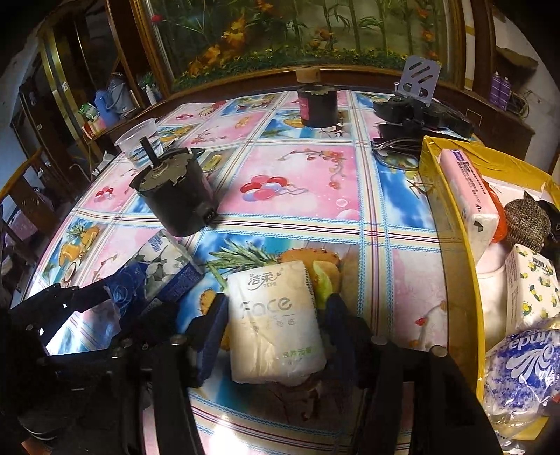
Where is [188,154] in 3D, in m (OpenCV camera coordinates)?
(-0.078, -0.077, 0.169)

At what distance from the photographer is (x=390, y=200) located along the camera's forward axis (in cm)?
17.0

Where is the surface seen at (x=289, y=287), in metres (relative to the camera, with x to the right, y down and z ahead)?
(0.007, 0.024, 0.113)

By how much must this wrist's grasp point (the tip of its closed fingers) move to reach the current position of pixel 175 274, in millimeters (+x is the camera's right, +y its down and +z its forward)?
(-69, -14, 4)

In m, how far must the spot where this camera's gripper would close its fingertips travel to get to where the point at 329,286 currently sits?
0.035

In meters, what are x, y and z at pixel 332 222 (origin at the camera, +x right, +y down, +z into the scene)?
(0.044, -0.015, 0.166)

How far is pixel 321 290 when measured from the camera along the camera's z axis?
0.437ft

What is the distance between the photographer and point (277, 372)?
87 mm

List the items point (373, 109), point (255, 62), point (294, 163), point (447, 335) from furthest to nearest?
1. point (255, 62)
2. point (373, 109)
3. point (294, 163)
4. point (447, 335)

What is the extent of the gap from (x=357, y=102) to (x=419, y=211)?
12.24 inches

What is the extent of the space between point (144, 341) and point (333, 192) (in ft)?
0.615

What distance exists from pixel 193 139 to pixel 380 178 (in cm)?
31.6

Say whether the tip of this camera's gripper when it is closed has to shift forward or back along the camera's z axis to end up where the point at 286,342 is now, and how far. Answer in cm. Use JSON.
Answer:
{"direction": "back", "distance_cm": 3.4}

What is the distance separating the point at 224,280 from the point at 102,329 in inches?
5.26

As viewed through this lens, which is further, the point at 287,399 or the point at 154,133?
the point at 154,133

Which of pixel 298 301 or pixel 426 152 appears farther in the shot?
pixel 426 152

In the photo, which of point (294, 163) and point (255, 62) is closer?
point (294, 163)

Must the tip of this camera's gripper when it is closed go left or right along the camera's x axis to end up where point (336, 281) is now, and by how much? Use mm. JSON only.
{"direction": "right", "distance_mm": 38}

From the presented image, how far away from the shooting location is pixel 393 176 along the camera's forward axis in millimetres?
189

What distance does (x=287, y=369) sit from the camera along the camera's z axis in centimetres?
8.8

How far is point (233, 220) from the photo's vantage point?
18.5 cm

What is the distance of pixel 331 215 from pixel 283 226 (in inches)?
1.59

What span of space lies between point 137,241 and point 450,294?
281mm

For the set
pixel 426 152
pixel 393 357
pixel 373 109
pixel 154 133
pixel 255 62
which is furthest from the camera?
pixel 255 62

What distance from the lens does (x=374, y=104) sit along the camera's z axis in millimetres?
279

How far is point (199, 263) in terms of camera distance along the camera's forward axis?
164 millimetres

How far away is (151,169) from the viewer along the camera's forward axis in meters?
0.171
